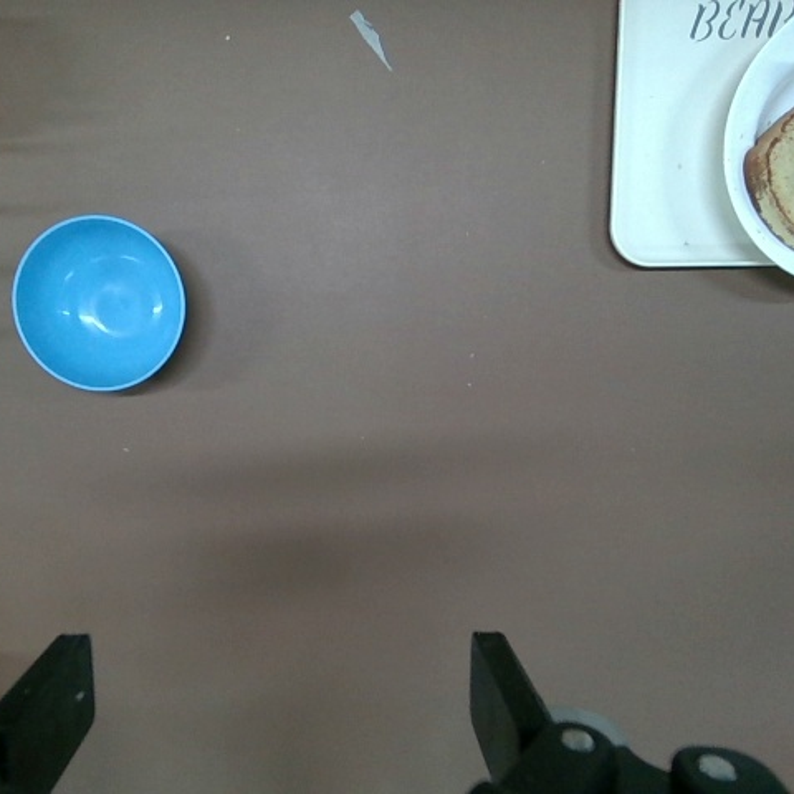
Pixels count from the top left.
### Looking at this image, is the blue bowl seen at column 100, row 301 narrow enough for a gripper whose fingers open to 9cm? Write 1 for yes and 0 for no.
0

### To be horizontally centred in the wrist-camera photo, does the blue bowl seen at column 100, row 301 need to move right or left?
right

